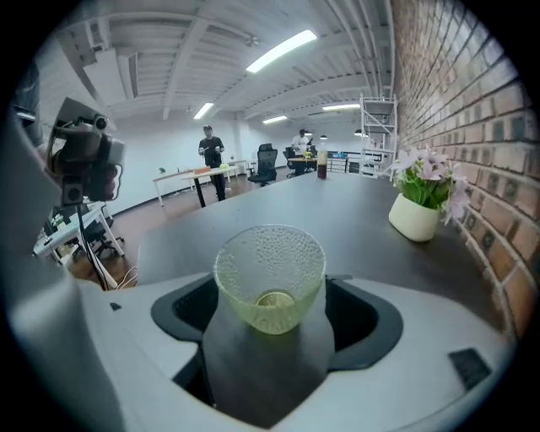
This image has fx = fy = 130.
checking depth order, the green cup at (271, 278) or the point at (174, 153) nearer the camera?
green cup at (271, 278)
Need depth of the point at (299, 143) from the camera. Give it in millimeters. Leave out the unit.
3309
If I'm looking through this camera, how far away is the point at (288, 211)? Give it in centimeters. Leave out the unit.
36.7
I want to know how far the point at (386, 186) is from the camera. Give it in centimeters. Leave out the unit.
56.4
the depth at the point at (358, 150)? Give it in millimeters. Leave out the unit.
4426
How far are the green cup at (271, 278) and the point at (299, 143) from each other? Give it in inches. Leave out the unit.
152.6
